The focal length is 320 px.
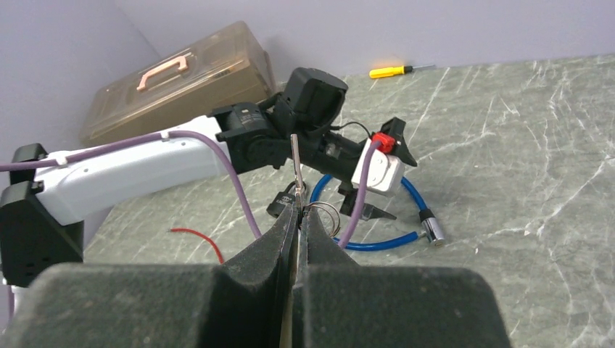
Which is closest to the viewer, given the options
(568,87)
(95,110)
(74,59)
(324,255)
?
(324,255)

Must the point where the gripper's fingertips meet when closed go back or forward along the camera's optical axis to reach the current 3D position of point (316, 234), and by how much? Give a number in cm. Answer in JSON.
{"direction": "back", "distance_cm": 4.6}

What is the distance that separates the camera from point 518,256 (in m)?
0.44

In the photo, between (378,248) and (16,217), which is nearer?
(16,217)

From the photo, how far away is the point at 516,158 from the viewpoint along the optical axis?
0.52m

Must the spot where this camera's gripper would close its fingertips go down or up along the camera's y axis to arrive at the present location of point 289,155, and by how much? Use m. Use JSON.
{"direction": "up", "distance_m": 0.040}

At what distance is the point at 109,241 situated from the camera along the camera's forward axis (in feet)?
2.44

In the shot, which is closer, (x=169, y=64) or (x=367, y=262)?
(x=367, y=262)

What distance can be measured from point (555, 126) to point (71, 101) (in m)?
1.03

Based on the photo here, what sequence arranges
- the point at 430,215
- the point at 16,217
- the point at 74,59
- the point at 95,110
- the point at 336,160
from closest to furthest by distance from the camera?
the point at 16,217 < the point at 336,160 < the point at 430,215 < the point at 95,110 < the point at 74,59

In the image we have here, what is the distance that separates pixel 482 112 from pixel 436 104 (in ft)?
0.29

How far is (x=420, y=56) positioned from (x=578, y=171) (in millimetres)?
384

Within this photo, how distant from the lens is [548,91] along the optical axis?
57.9cm

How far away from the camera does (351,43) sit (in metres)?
0.73

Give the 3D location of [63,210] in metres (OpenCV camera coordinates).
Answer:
(-0.242, 0.037, 0.302)

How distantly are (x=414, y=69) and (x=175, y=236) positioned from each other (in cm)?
65.9

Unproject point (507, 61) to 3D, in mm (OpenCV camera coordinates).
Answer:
(407, -232, 654)

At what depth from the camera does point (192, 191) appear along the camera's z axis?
75.0cm

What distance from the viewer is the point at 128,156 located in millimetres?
316

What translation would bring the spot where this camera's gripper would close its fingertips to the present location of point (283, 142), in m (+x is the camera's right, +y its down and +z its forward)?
(-0.030, -0.054, 0.225)

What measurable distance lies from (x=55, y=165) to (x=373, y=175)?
12.65 inches

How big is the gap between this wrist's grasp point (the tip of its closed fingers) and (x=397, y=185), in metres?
0.23

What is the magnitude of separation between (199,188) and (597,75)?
83.3 cm

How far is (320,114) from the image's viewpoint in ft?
1.28

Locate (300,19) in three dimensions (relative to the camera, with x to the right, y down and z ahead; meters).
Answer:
(-0.029, -0.352, 0.722)

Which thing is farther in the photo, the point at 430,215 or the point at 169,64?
the point at 169,64

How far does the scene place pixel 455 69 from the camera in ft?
2.26
